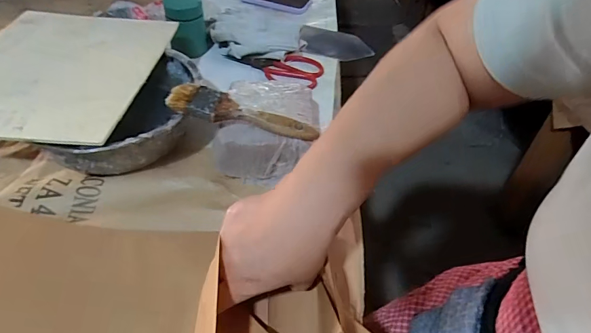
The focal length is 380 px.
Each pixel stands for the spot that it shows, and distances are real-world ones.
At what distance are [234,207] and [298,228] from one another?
6.1 cm

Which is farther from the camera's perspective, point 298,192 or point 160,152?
point 160,152

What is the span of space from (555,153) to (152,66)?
4.026ft

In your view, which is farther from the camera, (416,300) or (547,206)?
(416,300)

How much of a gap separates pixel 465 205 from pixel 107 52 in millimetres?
1158

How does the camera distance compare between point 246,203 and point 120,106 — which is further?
point 120,106

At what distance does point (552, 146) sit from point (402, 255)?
581 mm

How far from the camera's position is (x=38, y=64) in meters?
0.48

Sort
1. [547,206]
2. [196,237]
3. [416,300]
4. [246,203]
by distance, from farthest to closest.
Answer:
[416,300], [196,237], [246,203], [547,206]

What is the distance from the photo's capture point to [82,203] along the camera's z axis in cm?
43.7

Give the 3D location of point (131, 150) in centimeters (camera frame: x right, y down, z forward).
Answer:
(-18.5, -1.9, 43.1)

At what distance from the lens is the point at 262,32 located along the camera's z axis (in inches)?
26.83

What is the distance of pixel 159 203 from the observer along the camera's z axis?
1.439 ft

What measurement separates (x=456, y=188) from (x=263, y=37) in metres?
0.91

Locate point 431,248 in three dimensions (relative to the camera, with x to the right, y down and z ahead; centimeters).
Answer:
(44.2, 26.6, 126.2)

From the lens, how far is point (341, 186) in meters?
0.30

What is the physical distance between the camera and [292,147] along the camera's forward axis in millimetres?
437

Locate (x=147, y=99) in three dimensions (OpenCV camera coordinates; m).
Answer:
(-0.188, -0.086, 0.483)

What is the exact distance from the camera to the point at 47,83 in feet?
1.52

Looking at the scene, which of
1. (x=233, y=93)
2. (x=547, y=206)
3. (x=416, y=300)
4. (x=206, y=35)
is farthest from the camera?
(x=206, y=35)

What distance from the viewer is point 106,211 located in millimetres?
430

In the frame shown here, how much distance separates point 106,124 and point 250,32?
0.36m

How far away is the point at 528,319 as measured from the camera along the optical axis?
0.27 metres
